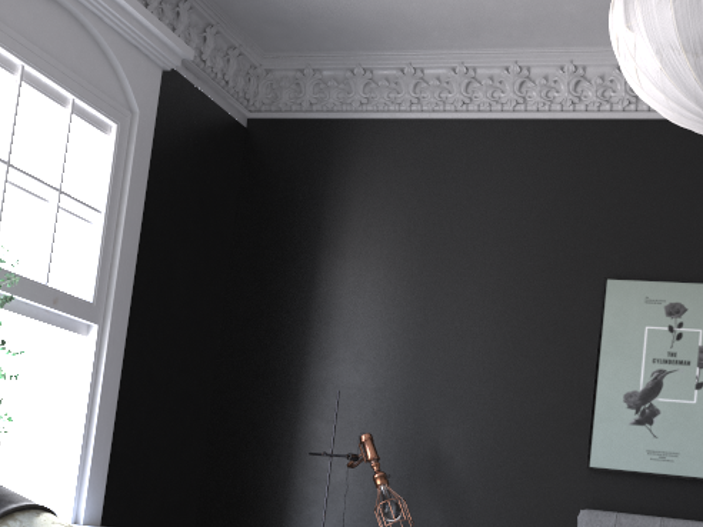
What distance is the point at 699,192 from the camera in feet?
23.3

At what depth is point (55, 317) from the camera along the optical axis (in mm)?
5983

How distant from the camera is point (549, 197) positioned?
7373 mm

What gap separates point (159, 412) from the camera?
713cm

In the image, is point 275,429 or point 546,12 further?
point 275,429

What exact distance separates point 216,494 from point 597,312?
2.52 metres

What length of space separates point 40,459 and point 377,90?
306 centimetres

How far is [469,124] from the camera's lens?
7.63 m

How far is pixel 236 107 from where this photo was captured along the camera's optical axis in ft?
26.0

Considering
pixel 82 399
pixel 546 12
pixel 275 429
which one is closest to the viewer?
pixel 82 399

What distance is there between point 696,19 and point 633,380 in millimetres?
3977

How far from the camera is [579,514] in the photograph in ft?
22.2

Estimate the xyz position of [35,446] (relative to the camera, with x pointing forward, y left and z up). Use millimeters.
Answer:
(6321, 1603, -924)

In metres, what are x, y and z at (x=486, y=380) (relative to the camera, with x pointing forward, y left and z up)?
(7.24, -0.77, -0.67)

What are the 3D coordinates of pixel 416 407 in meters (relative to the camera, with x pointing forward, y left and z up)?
(7.34, -0.38, -0.84)

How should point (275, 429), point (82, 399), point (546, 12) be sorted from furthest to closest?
point (275, 429) → point (546, 12) → point (82, 399)

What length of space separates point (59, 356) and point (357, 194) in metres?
2.23

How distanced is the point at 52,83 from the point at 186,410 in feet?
7.76

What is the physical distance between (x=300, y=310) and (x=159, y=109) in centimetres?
152

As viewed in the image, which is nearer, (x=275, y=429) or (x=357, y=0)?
(x=357, y=0)

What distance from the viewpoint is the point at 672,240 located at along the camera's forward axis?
7093mm

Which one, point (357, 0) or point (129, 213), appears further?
point (357, 0)

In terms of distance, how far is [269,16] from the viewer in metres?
7.46
